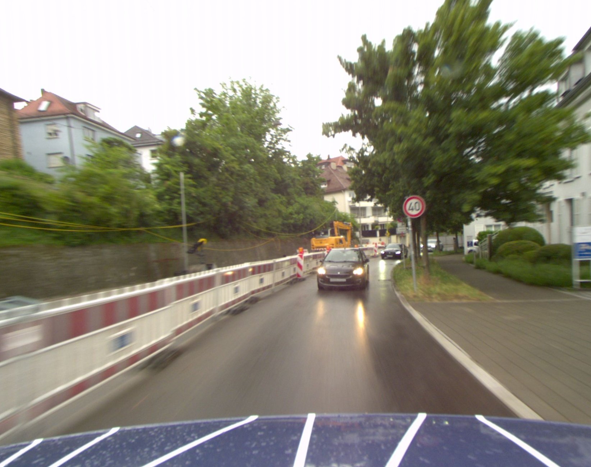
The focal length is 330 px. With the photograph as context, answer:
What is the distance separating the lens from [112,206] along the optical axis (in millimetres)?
14394

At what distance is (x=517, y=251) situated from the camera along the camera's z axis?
1346cm

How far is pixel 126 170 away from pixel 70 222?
3988 millimetres

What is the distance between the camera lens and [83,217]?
1372 centimetres

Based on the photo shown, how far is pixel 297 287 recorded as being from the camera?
41.7 ft

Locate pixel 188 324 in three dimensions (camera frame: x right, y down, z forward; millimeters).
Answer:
(-1804, 1550, 5583)

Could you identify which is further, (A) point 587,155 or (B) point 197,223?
(B) point 197,223

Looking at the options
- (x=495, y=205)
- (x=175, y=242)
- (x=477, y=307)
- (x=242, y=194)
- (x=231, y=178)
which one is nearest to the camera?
(x=477, y=307)

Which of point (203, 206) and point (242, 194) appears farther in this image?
point (242, 194)

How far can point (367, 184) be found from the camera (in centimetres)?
1598

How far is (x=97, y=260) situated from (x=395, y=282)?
1226 cm

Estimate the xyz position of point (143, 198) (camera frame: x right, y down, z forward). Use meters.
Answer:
(-7.08, -1.59, 15.84)

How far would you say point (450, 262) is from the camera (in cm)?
2116

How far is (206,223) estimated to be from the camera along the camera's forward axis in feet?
73.8

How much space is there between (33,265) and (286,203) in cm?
2780

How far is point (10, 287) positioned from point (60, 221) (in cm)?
304

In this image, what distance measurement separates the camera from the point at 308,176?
46551mm

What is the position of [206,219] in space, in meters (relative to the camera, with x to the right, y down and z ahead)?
(-5.63, -0.88, 21.31)

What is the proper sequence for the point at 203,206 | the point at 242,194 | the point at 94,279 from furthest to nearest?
the point at 242,194 > the point at 203,206 > the point at 94,279

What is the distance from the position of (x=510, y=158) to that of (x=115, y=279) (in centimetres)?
1523

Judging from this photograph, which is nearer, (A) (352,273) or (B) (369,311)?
(B) (369,311)

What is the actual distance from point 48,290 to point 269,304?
8.18m

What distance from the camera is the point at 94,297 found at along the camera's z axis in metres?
13.4
